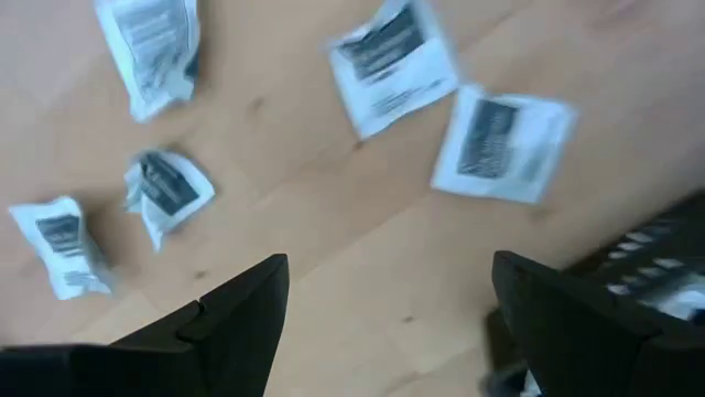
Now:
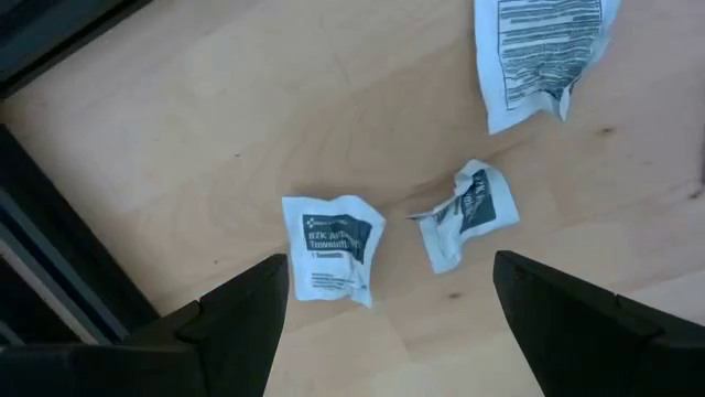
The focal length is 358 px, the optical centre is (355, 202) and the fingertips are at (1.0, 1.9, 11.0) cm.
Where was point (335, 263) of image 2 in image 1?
[78, 260]
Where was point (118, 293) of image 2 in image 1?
out of view
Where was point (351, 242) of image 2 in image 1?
[78, 239]
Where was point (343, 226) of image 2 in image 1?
[70, 225]
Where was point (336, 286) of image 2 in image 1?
[81, 280]
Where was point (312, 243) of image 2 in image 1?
[54, 245]
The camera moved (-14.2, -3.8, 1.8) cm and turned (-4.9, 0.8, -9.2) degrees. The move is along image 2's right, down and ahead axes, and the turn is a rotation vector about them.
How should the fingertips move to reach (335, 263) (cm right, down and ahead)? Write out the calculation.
In image 1: (78, 260)
Lens distortion: small
With the camera's turn undone = (78, 260) rotated by (4.9, -0.8, 9.2) degrees = (68, 184)
Disparity in x = 68 - 335 = -267 px
Pixels from centre = 68 - 355 = -287 px
Depth = (focal length · move right - pixels from centre · move ahead) / disparity = (358 · (-14.2) - (-287) · 1.8) / (-267) = (-5083.6 - (-516.6)) / (-267) = -4567 / (-267) = 17.1 cm
Right of the camera = (x - centre x) · depth / focal length = (335 - 355) · 17.1 / 358 = -1.0 cm
Down from the camera = (y - centre y) · depth / focal length = (263 - 202) · 17.1 / 358 = 2.9 cm
Offset = (right, down, depth) - fingertips = (-1.0, 2.9, 17.1) - (1.0, 1.9, 11.0) = (-2.0, 1.0, 6.1) cm
Between the fingers? no
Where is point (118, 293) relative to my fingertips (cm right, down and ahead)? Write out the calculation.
In image 1: out of view, so can't triangulate
Estimated depth ≈ 17.5 cm
Right of the camera = (x - centre x) · depth / focal length = (118 - 355) · 17.5 / 358 = -11.6 cm
Down from the camera = (y - centre y) · depth / focal length = (293 - 202) · 17.5 / 358 = 4.4 cm
Offset = (right, down, depth) - fingertips = (-11.6, 4.4, 17.5) - (1.0, 1.9, 11.0) = (-12.6, 2.5, 6.5) cm
Between the fingers? no
